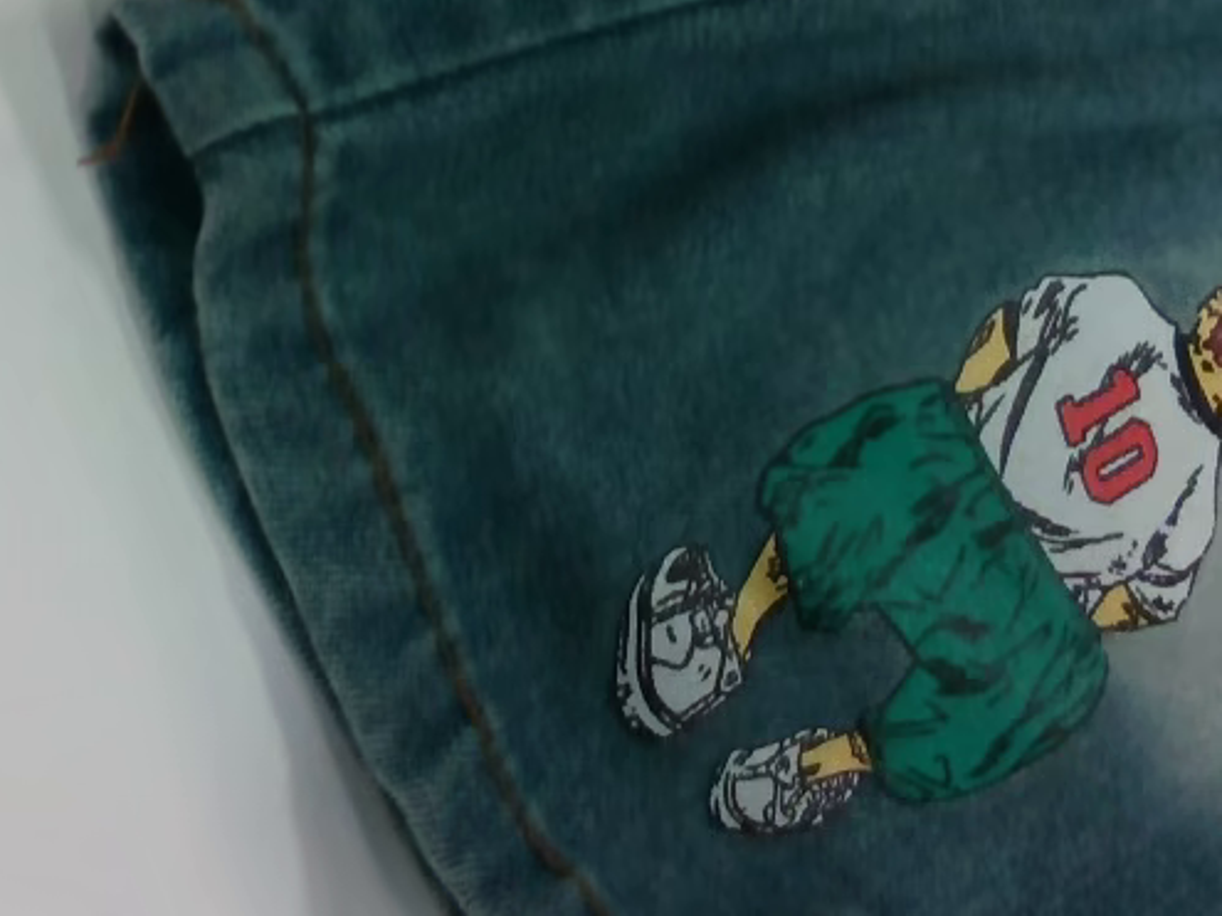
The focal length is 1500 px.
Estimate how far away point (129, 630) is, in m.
0.168
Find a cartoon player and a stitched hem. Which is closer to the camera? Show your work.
Cartoon player: pixel (976, 549), depth ≈ 21.4 cm
Stitched hem: pixel (312, 351), depth ≈ 17.8 cm
Comparison: 17.8 < 21.4
Closer to the camera: stitched hem
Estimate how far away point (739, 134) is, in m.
0.208
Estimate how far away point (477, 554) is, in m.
0.180
